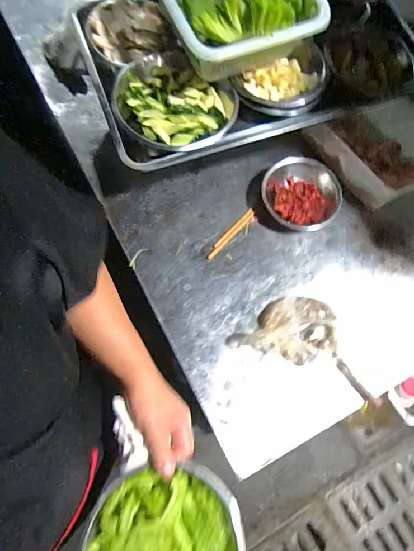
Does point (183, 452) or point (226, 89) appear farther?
point (226, 89)

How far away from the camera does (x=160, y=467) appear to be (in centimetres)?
44.0

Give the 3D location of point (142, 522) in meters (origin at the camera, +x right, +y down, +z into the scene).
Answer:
(-0.072, 0.277, 0.413)

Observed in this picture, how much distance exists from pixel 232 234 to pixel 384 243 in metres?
0.294

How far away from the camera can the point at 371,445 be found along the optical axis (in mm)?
1290

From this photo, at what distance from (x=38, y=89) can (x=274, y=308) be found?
0.681 meters

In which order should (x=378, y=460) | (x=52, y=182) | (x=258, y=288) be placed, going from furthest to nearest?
1. (x=378, y=460)
2. (x=52, y=182)
3. (x=258, y=288)

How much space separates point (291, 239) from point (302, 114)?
0.213 meters

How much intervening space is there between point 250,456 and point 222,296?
264 mm

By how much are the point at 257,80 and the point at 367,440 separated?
122.9 centimetres

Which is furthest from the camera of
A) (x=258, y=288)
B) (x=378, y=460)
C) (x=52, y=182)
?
(x=378, y=460)

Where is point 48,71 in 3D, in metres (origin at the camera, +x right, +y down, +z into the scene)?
(-0.349, -0.450, 0.811)

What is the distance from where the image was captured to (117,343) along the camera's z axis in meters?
0.446

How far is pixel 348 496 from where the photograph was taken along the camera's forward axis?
1.280 metres

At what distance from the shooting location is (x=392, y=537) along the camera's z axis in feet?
4.110

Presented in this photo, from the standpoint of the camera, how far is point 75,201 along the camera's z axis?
2.402 feet

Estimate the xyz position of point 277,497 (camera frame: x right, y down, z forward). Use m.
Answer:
(0.247, 0.784, 1.298)

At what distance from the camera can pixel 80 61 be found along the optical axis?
30.55 inches

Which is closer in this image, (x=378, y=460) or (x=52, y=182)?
(x=52, y=182)

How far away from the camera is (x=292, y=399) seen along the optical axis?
0.620 meters

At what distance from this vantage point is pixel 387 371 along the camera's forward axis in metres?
0.646

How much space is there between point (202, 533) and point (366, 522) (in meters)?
1.150

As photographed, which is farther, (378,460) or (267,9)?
(378,460)
